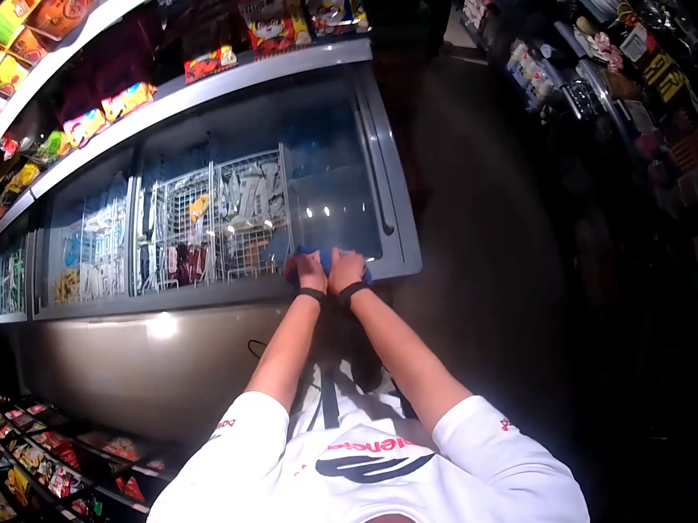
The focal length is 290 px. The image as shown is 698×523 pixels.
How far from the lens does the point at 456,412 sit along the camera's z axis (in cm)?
28.7

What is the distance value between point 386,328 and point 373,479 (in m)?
0.21

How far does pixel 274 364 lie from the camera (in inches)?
13.68

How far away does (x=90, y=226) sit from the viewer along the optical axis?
42.14 inches

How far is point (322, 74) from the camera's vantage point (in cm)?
99.2

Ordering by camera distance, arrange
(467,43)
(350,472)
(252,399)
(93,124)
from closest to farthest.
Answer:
(350,472) < (252,399) < (93,124) < (467,43)

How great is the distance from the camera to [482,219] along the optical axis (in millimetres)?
1384

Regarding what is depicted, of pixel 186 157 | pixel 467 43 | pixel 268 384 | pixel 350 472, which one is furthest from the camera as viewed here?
pixel 467 43

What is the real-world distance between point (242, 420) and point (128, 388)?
2265mm

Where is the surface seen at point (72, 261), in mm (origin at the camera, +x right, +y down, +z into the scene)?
(-1553, -1, 1094)

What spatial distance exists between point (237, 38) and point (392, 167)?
50.6 centimetres

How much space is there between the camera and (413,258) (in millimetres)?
714

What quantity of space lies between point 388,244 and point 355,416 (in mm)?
412

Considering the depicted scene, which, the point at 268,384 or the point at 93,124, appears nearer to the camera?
the point at 268,384

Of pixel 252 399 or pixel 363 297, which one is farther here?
pixel 363 297

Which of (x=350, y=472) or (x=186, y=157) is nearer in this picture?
(x=350, y=472)

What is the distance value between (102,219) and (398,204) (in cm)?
139.8

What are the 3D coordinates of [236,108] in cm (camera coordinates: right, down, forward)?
(-43.0, -60.5, 97.4)

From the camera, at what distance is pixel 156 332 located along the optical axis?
1497mm

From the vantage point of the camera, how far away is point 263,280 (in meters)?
0.82

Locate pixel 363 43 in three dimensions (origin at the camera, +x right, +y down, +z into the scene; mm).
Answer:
(40, -450, 480)

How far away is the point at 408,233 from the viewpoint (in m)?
0.72

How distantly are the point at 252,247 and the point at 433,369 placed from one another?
2.918ft
